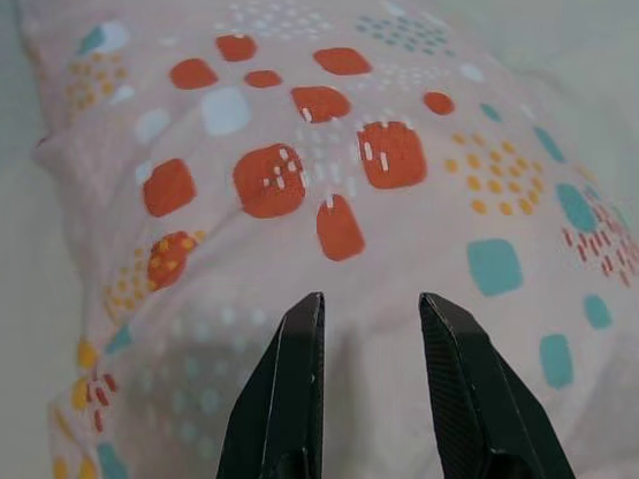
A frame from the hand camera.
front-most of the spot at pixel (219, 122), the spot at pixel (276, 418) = The spot at pixel (276, 418).
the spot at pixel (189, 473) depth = 0.18 metres.
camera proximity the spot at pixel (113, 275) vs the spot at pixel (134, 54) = The spot at pixel (113, 275).
